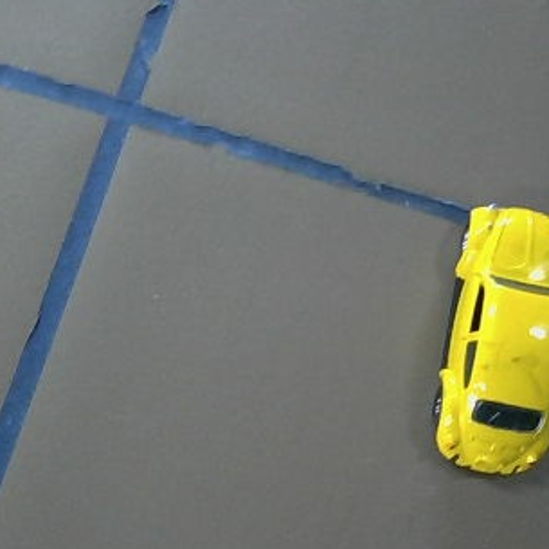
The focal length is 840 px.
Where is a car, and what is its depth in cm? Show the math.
Position in the image: (510, 321)
Opposite edges: (486, 472), (529, 210)
Span in the image = √((529 − 486)² + (472 − 210)²) = 266 px
Real span ≈ 10.6 cm
Depth = focal length × real span / span in the image = 840 × 10.6 / 266 = 33.5 cm
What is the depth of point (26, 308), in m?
0.34
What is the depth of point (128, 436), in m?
0.33
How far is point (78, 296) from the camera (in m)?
0.34
